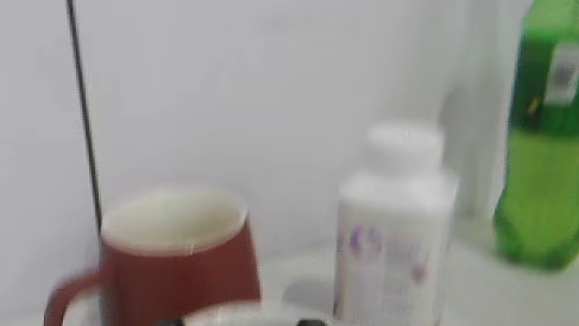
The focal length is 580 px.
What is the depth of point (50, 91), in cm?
35.1
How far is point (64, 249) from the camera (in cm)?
38.9
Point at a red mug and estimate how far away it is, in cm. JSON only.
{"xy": [178, 255], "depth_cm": 28.1}
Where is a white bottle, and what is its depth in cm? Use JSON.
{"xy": [397, 200], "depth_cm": 29.0}
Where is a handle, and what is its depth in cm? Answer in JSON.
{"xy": [75, 287], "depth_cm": 28.8}
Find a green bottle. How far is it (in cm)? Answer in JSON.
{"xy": [542, 215], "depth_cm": 39.1}
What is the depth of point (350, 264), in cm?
30.8
